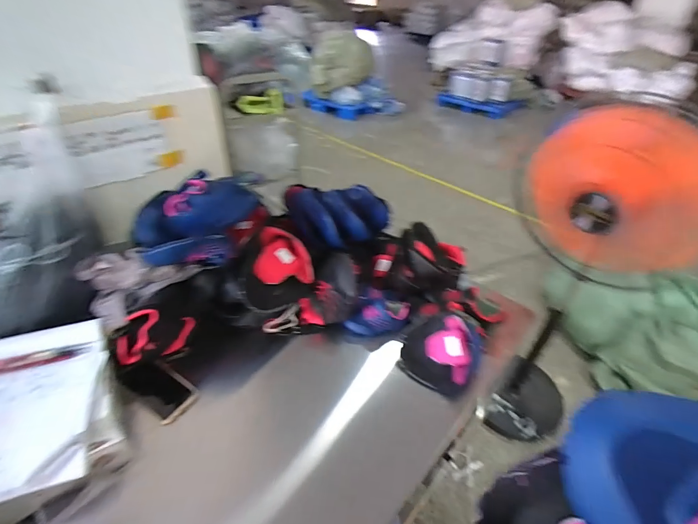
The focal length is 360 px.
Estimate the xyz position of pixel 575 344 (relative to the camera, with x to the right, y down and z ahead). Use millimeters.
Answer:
(1155, 422, 1811)

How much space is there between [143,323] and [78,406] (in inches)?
7.26

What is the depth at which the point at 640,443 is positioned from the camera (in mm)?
259

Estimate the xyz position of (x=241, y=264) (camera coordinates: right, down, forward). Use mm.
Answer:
(-235, 6, 780)

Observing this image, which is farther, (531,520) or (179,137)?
(179,137)

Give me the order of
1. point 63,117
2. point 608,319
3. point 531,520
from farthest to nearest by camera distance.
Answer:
point 608,319, point 63,117, point 531,520

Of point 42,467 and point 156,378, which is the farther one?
point 156,378

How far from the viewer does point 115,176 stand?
75.7cm

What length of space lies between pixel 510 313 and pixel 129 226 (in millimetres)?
923

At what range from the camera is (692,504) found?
244mm

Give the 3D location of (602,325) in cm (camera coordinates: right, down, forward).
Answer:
(124.3, 31.1, 174.3)

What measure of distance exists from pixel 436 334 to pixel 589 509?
50.2 centimetres

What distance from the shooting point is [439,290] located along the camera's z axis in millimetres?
918

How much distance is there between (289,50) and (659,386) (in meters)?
1.990

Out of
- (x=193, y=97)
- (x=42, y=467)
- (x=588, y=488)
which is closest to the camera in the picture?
(x=588, y=488)

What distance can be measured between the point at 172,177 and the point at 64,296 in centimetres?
34.4

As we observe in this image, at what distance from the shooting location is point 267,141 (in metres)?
1.328

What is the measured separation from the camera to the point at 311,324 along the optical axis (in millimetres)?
871

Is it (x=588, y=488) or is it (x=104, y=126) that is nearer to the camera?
(x=588, y=488)

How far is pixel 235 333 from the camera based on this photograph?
929 millimetres

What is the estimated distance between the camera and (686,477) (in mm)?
248

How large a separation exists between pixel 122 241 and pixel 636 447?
36.44 inches

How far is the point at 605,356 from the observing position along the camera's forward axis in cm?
163.4
